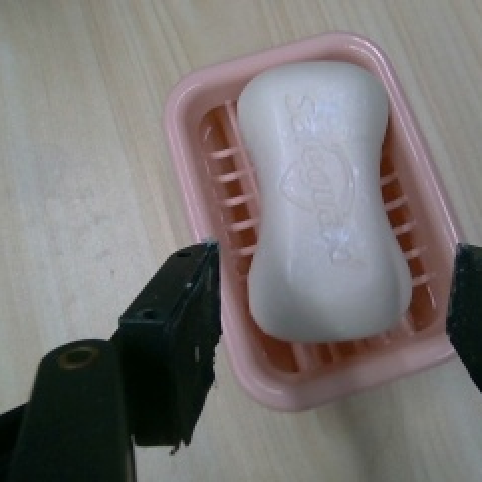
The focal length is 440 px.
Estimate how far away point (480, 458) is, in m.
0.16
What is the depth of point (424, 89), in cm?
18.9
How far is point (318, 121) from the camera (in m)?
0.13
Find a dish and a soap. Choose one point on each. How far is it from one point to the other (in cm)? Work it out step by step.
Dish: pixel (187, 111), depth ~ 15.3 cm
Soap: pixel (324, 201), depth ~ 13.0 cm
Gap in the image plane ~ 5.7 cm
Depth gap = 15.3 - 13.0 = 2.3 cm
Total distance = sqrt(gap in the image plane**2 + depth gap**2) = sqrt(5.7**2 + 2.3**2) = 6.1 cm
